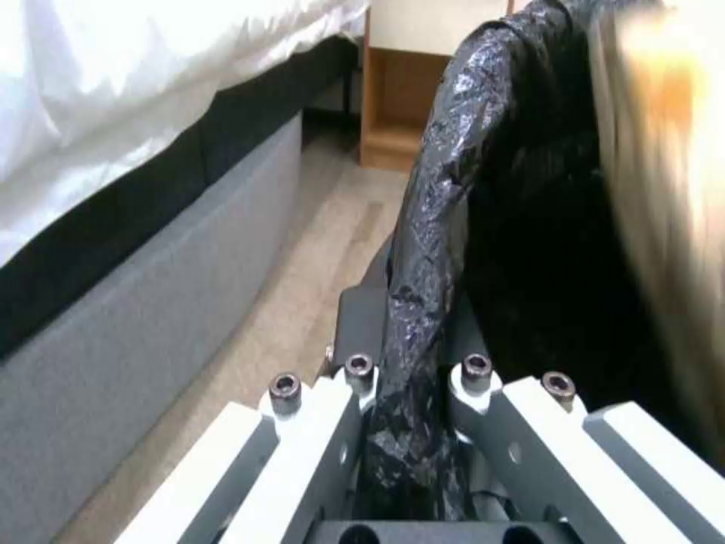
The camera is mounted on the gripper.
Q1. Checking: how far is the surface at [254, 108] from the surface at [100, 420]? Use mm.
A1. 426 millimeters

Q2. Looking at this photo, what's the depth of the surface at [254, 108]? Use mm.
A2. 645 millimeters

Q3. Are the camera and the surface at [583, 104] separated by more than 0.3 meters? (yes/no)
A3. No

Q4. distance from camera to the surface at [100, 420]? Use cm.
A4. 40.8 centimeters

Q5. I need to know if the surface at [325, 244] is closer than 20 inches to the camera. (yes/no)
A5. No

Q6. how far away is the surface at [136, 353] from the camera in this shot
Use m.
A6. 0.439 meters

